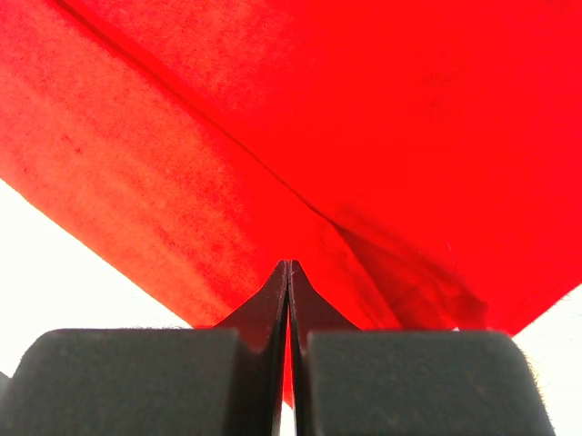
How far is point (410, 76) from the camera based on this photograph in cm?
11.6

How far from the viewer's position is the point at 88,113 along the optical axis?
0.162 meters

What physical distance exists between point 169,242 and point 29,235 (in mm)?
109

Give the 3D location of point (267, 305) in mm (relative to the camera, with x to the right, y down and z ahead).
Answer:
(-6, 22, 95)

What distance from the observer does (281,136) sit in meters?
0.139

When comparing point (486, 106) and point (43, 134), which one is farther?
point (43, 134)

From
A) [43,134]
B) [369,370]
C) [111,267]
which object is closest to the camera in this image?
[369,370]

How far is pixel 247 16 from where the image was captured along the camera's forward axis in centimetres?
12.1

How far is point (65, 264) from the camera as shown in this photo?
0.225m

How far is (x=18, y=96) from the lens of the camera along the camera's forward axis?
17.0 cm

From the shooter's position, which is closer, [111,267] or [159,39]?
[159,39]

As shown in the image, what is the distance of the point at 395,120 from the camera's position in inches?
4.90

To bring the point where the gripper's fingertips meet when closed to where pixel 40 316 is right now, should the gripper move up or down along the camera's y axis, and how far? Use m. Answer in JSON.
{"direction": "down", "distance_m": 0.052}

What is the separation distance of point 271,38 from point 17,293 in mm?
264

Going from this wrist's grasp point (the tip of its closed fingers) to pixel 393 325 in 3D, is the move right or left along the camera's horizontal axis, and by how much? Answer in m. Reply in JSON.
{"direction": "right", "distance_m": 0.047}

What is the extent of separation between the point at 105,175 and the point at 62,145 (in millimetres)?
27

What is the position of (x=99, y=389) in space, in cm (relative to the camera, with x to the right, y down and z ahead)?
(-1.7, 1.5, 3.1)

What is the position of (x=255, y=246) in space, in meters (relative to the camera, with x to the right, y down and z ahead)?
(-0.017, 0.012, 0.168)

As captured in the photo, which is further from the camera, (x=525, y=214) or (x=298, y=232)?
(x=298, y=232)

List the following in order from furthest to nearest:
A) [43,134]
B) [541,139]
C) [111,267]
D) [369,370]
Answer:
[111,267] > [43,134] > [541,139] > [369,370]

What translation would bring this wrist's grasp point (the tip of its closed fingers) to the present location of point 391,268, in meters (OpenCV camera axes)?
(0.043, 0.000, -0.001)

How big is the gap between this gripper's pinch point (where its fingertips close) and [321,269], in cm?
1.6

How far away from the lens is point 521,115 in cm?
11.3

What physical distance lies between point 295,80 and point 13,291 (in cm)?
26.4

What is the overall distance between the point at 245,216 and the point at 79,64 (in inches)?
3.77

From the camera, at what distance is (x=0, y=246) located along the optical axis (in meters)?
0.236
